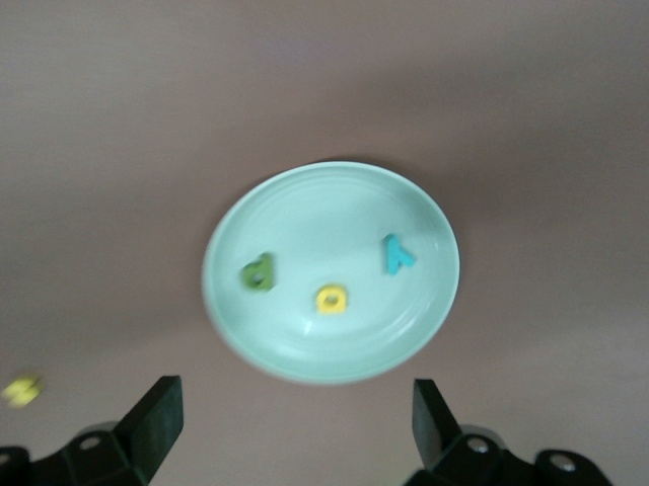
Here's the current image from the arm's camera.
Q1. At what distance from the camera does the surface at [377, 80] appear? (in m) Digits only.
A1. 0.270

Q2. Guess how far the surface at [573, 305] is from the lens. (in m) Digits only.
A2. 0.362

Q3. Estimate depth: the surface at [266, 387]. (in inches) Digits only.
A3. 15.3

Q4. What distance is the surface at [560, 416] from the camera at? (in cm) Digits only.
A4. 42.7

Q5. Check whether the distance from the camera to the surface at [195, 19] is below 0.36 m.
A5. yes

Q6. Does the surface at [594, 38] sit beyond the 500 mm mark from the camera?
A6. no

